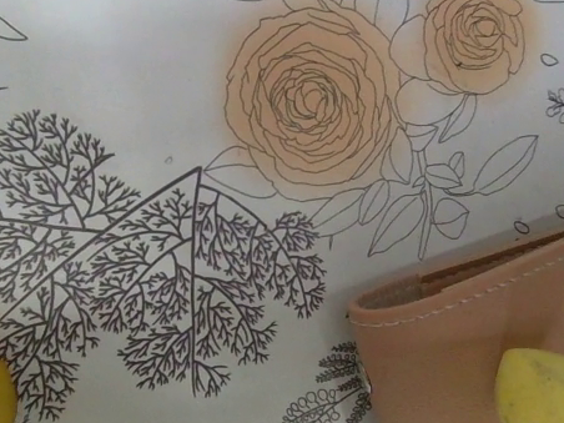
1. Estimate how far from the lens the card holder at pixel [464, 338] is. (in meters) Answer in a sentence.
From the viewpoint of this photo, the card holder at pixel [464, 338] is 0.100 m away.
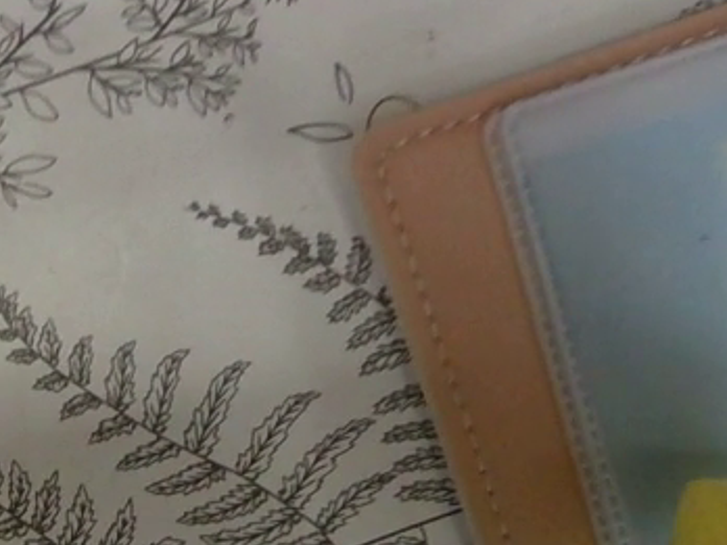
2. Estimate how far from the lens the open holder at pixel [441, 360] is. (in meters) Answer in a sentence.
From the viewpoint of this photo, the open holder at pixel [441, 360] is 0.107 m away.
